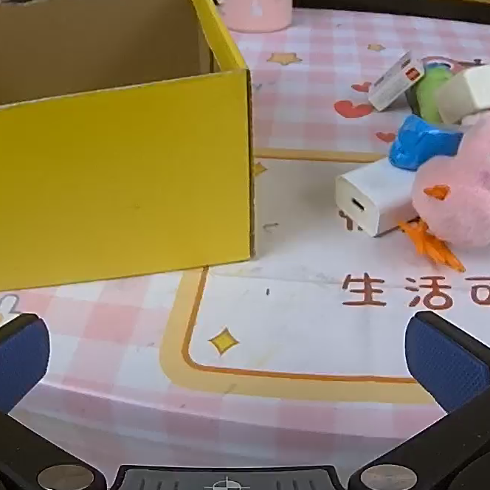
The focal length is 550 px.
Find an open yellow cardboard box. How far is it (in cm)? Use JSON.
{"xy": [50, 185], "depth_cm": 26.6}
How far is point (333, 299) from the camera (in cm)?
28.9
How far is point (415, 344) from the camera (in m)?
0.129
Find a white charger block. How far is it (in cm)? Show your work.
Position in the image: (364, 204)
Endpoints: (365, 165), (393, 228)
Apparent size = √((393 − 365)² + (228 − 165)²) = 69 px
True size ≈ 4.3 cm
Depth = focal length × true size ÷ apparent size = 550 × 4.3 ÷ 69 = 34.3 cm
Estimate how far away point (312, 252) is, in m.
0.320
